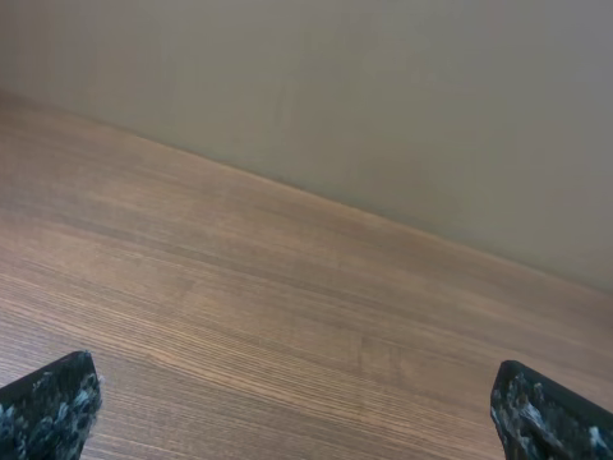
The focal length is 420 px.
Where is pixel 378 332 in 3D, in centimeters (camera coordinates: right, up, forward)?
(6.9, -9.9, 40.0)

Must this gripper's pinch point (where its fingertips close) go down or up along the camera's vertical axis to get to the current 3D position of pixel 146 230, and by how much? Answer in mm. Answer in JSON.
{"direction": "up", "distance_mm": 33}

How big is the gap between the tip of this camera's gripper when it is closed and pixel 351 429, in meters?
0.231

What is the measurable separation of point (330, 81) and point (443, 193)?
237 millimetres

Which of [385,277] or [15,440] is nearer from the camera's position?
[15,440]

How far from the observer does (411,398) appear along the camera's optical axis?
13.40 inches

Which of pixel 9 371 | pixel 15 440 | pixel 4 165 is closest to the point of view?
pixel 15 440

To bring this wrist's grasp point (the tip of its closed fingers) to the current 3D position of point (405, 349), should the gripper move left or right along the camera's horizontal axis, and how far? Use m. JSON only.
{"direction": "right", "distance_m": 0.095}

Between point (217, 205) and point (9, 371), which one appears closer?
point (9, 371)

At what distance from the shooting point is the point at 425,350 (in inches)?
15.66

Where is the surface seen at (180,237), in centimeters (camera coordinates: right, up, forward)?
(-13.1, -0.7, 43.0)

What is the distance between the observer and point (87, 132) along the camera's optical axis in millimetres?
574

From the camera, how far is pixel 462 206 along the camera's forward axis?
63.3cm

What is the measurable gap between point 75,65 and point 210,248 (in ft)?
1.234

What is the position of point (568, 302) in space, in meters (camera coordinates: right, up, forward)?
(0.376, -0.103, 0.593)

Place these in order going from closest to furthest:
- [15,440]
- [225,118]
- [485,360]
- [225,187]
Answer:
1. [15,440]
2. [485,360]
3. [225,187]
4. [225,118]

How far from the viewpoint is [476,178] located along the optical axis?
0.611m

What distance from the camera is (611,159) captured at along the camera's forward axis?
0.581 meters

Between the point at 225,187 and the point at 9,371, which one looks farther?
the point at 225,187

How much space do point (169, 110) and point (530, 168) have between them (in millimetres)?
531

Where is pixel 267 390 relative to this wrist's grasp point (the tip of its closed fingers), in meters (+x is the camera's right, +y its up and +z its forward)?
(-0.026, -0.084, 0.207)

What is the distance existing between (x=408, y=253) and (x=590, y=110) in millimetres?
311

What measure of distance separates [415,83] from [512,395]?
0.536 m

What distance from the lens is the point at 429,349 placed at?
402 millimetres

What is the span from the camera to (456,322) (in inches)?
17.94

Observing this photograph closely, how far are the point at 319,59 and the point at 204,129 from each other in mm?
195

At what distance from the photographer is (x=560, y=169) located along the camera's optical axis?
59.4 cm
